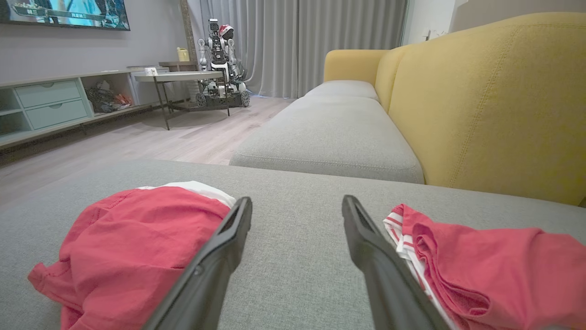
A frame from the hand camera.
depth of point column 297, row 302 20.8cm
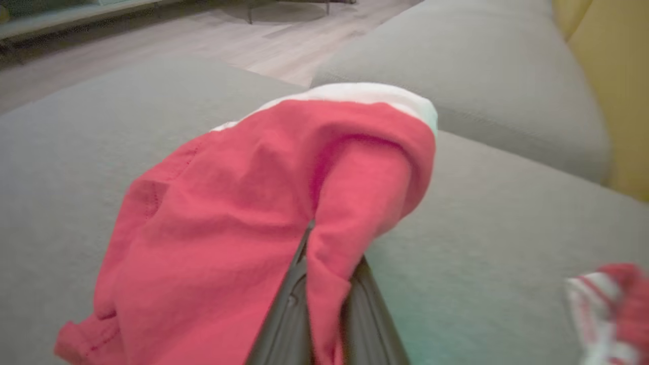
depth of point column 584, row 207 22.0cm
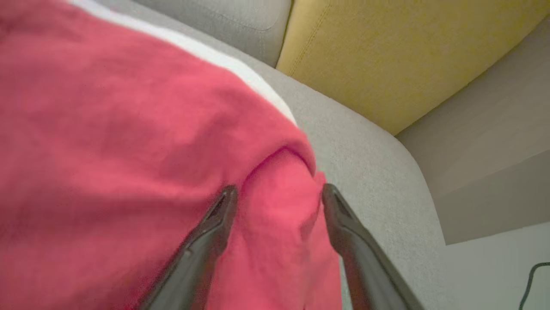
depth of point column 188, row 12 37.5cm
